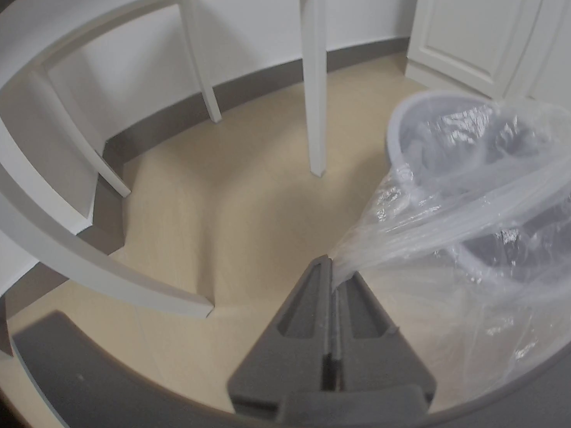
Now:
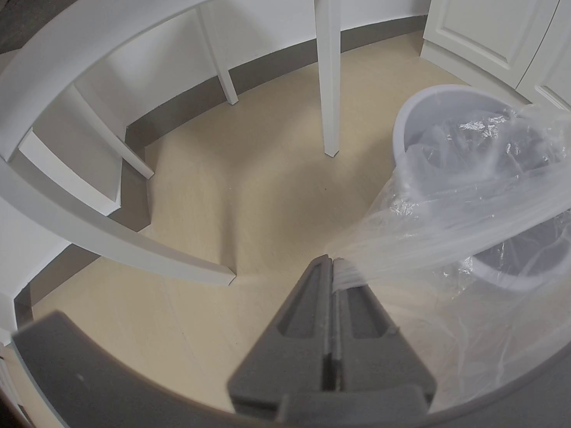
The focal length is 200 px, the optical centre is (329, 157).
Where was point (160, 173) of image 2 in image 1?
[137, 192]
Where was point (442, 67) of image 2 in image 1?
[427, 85]
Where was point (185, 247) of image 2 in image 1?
[159, 273]
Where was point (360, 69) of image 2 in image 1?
[346, 89]
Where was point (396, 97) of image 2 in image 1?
[383, 115]
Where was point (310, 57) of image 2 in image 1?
[296, 76]
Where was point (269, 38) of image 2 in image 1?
[255, 56]
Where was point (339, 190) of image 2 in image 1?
[327, 211]
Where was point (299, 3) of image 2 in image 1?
[285, 22]
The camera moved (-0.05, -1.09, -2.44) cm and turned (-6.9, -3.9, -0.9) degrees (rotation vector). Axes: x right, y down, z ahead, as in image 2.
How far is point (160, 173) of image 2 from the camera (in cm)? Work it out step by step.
In image 1: (137, 192)
Lens distortion: too large to triangulate
Estimated depth ≈ 43.4 cm
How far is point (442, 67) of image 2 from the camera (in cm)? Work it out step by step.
In image 1: (427, 85)
Lens distortion: too large to triangulate
Estimated depth ≈ 70.2 cm
